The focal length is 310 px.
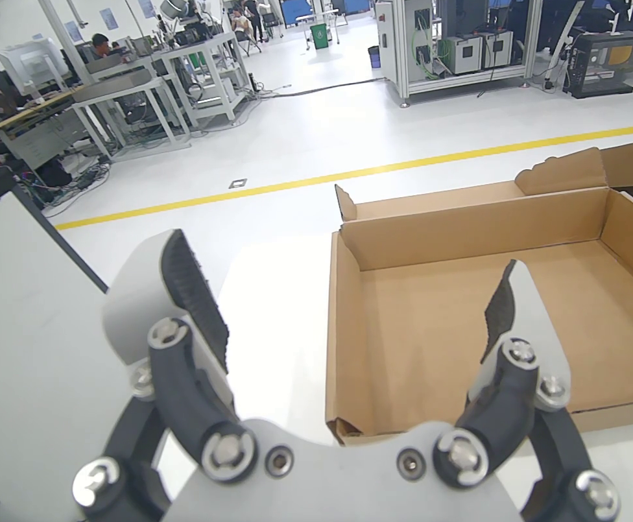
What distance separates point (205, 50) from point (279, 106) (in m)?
0.918

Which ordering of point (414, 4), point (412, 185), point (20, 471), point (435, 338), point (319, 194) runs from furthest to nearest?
1. point (414, 4)
2. point (319, 194)
3. point (412, 185)
4. point (20, 471)
5. point (435, 338)

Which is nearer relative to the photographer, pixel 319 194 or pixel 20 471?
pixel 20 471

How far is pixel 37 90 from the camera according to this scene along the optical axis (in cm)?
304.6

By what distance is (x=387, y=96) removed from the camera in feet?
10.077

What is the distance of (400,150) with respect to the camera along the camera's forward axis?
7.289 ft

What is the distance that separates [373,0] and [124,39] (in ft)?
10.233

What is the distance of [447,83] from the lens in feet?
8.719

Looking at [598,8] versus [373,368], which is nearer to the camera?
[373,368]

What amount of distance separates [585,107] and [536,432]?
10.262 feet

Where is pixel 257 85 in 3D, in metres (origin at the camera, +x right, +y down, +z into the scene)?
(-0.830, -2.467, 4.285)

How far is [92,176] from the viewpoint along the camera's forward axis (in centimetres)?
327.4

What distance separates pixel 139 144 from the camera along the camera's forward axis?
366.8cm

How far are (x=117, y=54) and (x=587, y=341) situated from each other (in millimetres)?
4658

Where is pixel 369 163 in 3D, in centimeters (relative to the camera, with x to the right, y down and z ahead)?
(38.0, -70.5, 218.6)

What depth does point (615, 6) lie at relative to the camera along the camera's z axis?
6.685 feet

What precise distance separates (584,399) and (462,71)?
10.649 feet

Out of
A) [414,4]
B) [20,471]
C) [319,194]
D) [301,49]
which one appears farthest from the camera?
[301,49]

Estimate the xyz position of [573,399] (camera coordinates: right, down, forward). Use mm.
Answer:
(203, 110, 224)

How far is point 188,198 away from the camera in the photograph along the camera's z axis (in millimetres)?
2399

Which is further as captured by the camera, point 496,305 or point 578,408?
point 578,408

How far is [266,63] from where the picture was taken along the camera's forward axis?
5.109 m

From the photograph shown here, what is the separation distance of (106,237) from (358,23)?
604.3cm
